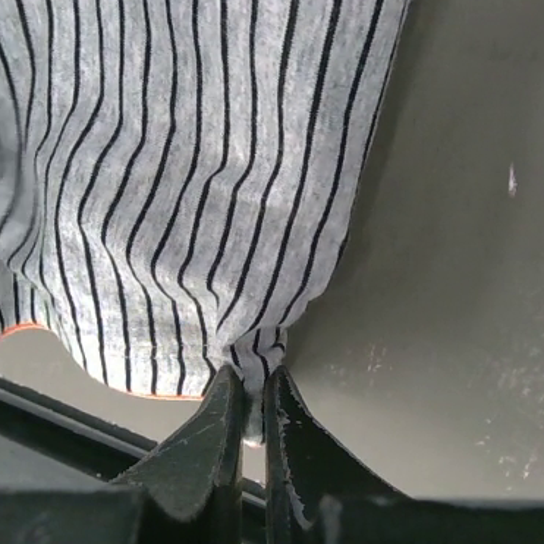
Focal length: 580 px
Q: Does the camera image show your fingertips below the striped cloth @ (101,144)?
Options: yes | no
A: yes
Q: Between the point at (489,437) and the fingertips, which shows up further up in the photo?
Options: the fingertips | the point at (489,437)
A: the fingertips
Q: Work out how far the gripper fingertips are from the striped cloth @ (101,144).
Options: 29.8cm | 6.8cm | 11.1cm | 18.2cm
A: 6.8cm
